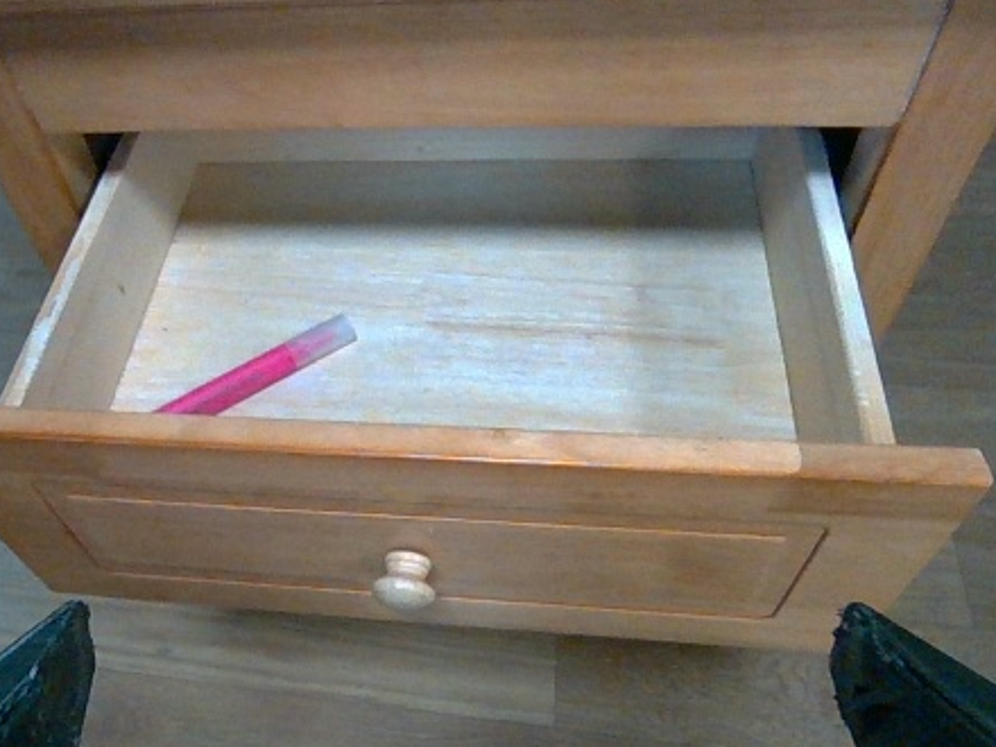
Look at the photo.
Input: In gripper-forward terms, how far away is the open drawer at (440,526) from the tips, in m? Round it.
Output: 0.19 m
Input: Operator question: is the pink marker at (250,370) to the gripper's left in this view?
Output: yes
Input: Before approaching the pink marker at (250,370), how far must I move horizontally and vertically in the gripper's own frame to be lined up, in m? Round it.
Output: left by 0.07 m / down by 0.13 m
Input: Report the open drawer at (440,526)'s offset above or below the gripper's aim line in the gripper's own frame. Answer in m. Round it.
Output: down by 0.13 m
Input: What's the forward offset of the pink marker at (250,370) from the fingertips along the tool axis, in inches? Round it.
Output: 13 in
